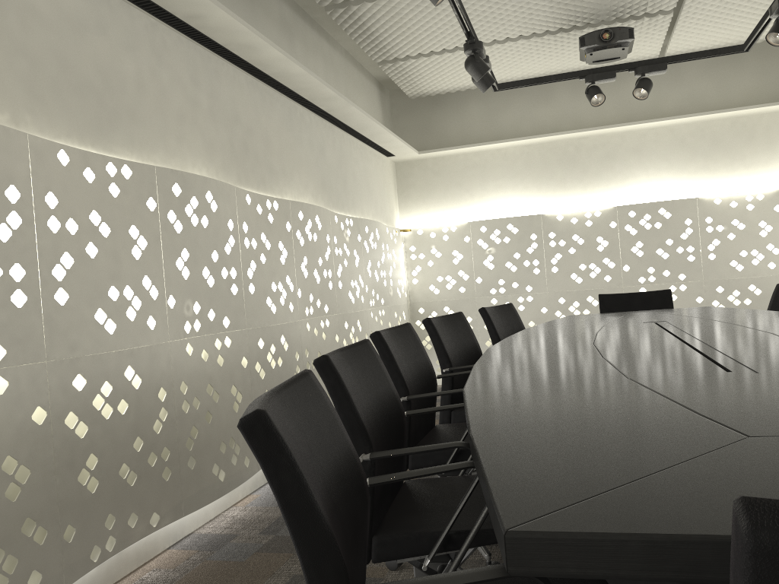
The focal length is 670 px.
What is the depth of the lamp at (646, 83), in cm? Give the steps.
Endpoints: (664, 63), (638, 99)
Physical size ~ 26.1 cm
Size in the image = sqrt((664 - 638)**2 + (99 - 63)**2) = 44 px
Distance = focal length * physical size / size in the image = 670 * 26.1 / 44 = 397.4 cm
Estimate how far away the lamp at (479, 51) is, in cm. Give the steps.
Endpoints: (467, 37), (491, 69)
Physical size ~ 19.9 cm
Size in the image = sqrt((491 - 467)**2 + (69 - 37)**2) = 40 px
Distance = focal length * physical size / size in the image = 670 * 19.9 / 40 = 333.3 cm
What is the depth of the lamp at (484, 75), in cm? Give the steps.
Endpoints: (469, 56), (487, 90)
Physical size ~ 20.3 cm
Size in the image = sqrt((487 - 469)**2 + (90 - 56)**2) = 38 px
Distance = focal length * physical size / size in the image = 670 * 20.3 / 38 = 357.9 cm
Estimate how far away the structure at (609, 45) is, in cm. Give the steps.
Endpoints: (578, 47), (634, 39)
Physical size ~ 35.8 cm
Size in the image = sqrt((634 - 578)**2 + (47 - 39)**2) = 57 px
Distance = focal length * physical size / size in the image = 670 * 35.8 / 57 = 420.8 cm
